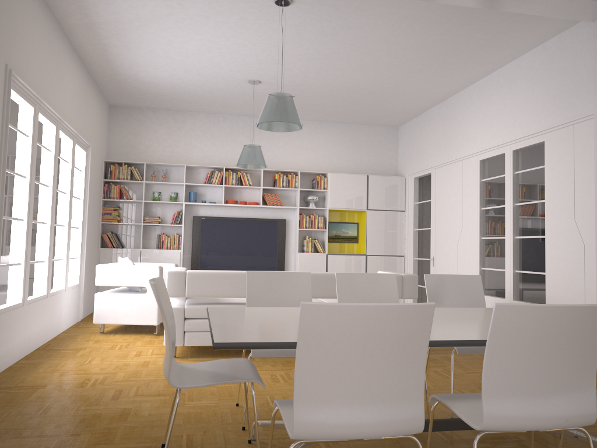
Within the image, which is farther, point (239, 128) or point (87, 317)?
point (239, 128)

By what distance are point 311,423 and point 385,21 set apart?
468 cm

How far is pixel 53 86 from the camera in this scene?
18.2ft

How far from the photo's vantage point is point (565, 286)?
17.7 feet

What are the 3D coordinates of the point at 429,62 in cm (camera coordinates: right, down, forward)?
(166, -192, 657)

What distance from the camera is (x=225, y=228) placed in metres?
9.16

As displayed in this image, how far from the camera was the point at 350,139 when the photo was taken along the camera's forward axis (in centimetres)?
989

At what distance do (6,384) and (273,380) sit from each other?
81.4 inches

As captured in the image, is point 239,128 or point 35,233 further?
point 239,128

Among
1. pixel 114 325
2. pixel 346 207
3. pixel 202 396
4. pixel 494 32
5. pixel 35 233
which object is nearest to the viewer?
pixel 202 396

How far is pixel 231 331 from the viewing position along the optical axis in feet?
7.58

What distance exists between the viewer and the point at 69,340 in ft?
19.1

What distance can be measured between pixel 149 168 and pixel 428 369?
611 centimetres

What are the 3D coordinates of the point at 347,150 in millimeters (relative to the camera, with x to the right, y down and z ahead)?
(929, -1189, 9862)

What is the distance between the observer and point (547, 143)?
576 cm

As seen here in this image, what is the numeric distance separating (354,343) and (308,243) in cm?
756

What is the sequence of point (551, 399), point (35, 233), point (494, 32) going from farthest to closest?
point (494, 32), point (35, 233), point (551, 399)

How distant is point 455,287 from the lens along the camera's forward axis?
13.1 feet

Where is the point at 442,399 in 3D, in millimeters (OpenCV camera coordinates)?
(608, 789, 2186)

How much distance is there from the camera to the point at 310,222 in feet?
30.5

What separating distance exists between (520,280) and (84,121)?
6.04m

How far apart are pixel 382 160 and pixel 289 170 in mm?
1847
